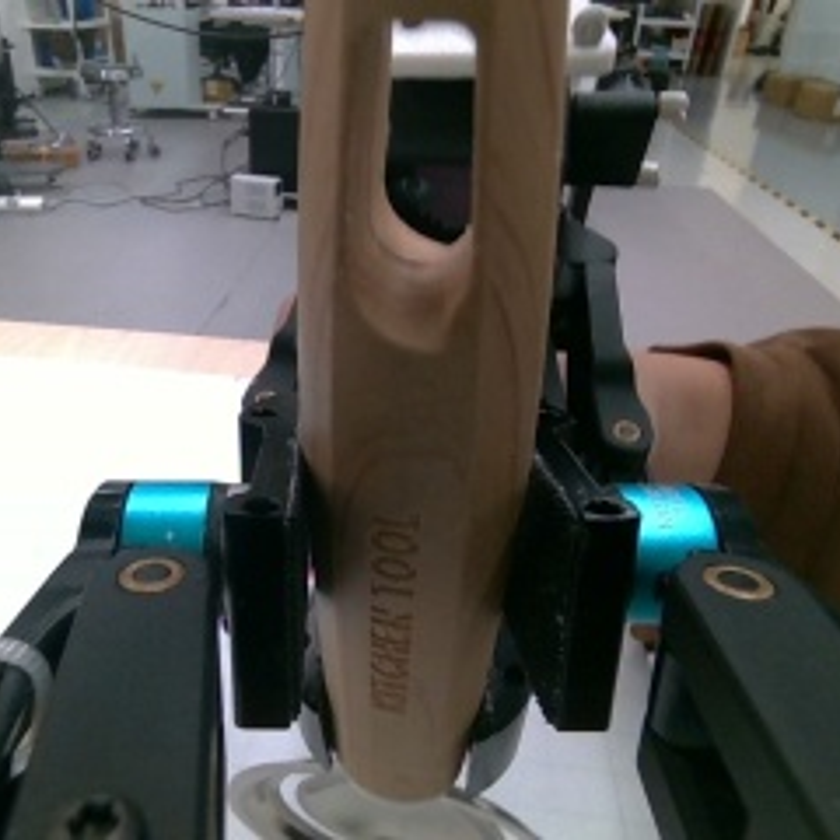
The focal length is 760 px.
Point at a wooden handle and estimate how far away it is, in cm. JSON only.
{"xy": [421, 309], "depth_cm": 7.5}
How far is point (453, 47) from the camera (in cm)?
13.9
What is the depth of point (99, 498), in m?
0.089
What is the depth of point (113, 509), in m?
0.086
